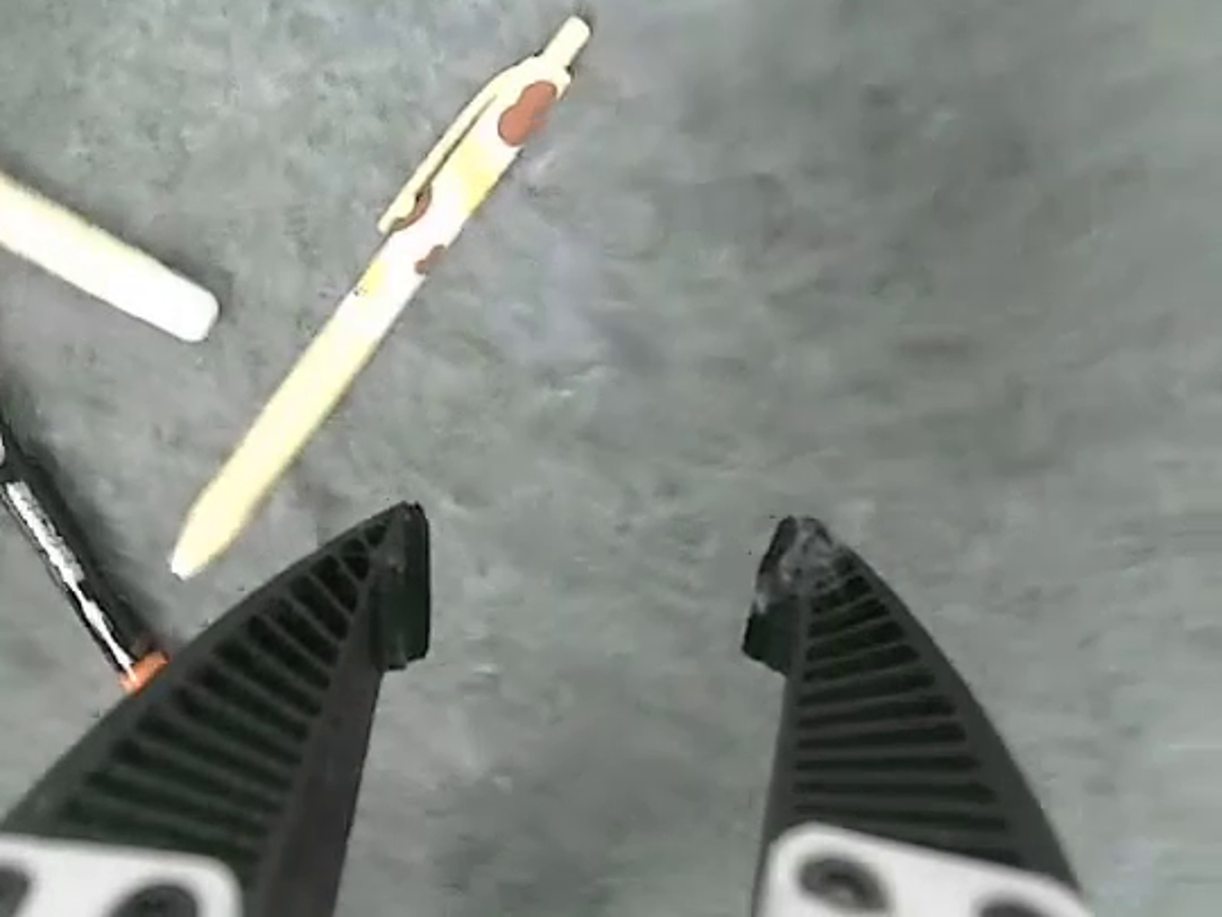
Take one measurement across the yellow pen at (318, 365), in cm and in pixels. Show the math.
True span ≈ 14.8 cm
Opposite edges: (171, 567), (573, 17)
Span in the image = sqrt((573 - 171)^2 + (567 - 17)^2) = 681 px
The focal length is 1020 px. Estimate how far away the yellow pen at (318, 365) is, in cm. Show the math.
Distance = focal length * true span / span in the image = 1020 * 14.8 / 681 = 22.2 cm
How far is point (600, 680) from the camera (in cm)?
23.2
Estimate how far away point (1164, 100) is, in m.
0.222
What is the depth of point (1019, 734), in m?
0.233
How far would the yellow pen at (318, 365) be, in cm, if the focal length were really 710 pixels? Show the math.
Distance = focal length * true span / span in the image = 710 * 14.8 / 681 = 15.4 cm
